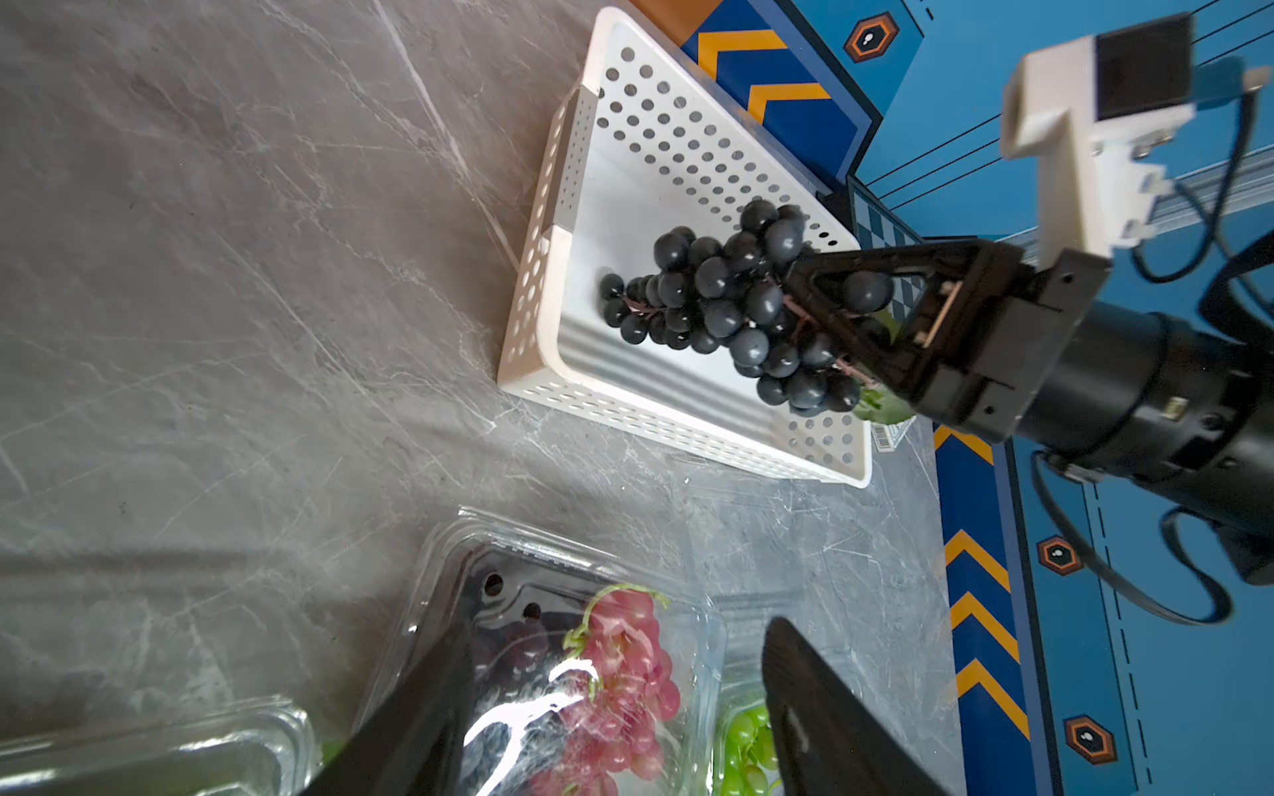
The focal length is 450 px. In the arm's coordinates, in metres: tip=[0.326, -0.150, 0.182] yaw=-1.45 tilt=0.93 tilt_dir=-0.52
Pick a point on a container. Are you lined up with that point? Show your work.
Container: pixel (564, 711)
Spot straight below the gripper: (468, 585)
Error right in the image ≈ 0.049 m
Error up in the image ≈ -0.053 m
Image right, in the arm's axes = (cos(yaw), sin(yaw)) = (cos(-1.45), sin(-1.45)) = (0.121, -0.993)
Image up, in the arm's axes = (-sin(yaw), cos(yaw)) = (0.993, 0.121)
Move = error right × image right + error up × image up = 0.049 × (0.121, -0.993) + (-0.053) × (0.993, 0.121) = (-0.047, -0.055) m
New position = tip + move = (0.326, -0.150) + (-0.047, -0.055) = (0.279, -0.205) m
Distance to move = √((-0.047)² + (-0.055)²) = 0.072 m
Lined up (within 0.02 m)? 0.072 ≥ 0.02, so no
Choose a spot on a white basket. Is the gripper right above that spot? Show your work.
White basket: pixel (630, 178)
Spot straight below the gripper: (468, 585)
Error right in the image ≈ 0.130 m
Error up in the image ≈ 0.261 m
Image right, in the arm's axes = (cos(yaw), sin(yaw)) = (cos(-1.45), sin(-1.45)) = (0.121, -0.993)
Image up, in the arm's axes = (-sin(yaw), cos(yaw)) = (0.993, 0.121)
Move = error right × image right + error up × image up = 0.130 × (0.121, -0.993) + 0.261 × (0.993, 0.121) = (0.275, -0.098) m
New position = tip + move = (0.326, -0.150) + (0.275, -0.098) = (0.601, -0.248) m
Distance to move = √(0.275² + (-0.098)²) = 0.292 m
Lined up (within 0.02 m)? 0.292 ≥ 0.02, so no
